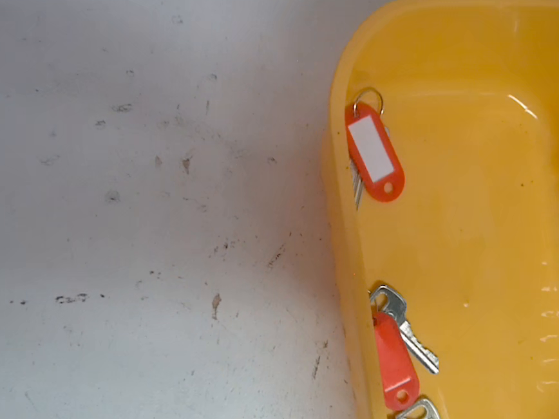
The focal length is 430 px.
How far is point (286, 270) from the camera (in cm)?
21.1
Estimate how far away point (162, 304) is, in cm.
19.5
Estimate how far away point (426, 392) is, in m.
0.23
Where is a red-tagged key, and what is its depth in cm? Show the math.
Position in the image: (401, 385)
Edge pixels: (391, 317), (404, 410)
Span in the image = √((404 - 391)² + (410 - 317)²) = 94 px
Physical span ≈ 4.5 cm
Distance = focal length · physical span / span in the image = 430 · 4.5 / 94 = 20.6 cm
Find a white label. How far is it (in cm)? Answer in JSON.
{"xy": [362, 130], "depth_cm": 21.8}
